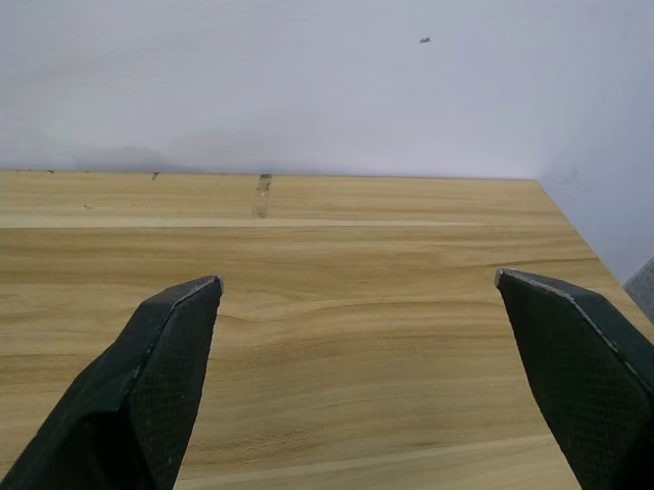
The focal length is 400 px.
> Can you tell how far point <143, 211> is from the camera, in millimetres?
I'd estimate 290 millimetres.
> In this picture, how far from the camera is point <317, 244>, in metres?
Looks like 0.288 metres.
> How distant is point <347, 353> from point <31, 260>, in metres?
0.200 metres
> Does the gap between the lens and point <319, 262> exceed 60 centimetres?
no
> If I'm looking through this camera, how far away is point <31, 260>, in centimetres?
Depth: 24.2 centimetres.
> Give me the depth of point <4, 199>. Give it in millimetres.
It's 277 millimetres away.
